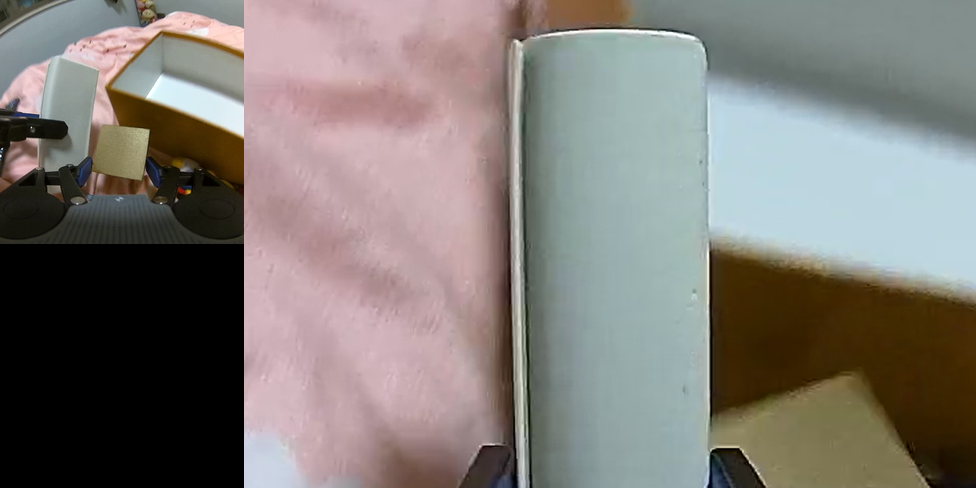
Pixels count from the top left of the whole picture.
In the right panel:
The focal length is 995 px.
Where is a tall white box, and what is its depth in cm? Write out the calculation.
Position in the image: (636, 311)
Edge pixels: (514, 389), (709, 386)
Apparent size = sqrt((709 - 514)^2 + (389 - 386)^2) = 195 px
True size: about 2.7 cm
Distance from the camera = focal length * true size / apparent size = 995 * 2.7 / 195 = 13.8 cm
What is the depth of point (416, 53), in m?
0.36
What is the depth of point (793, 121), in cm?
45.0
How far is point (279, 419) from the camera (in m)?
0.23
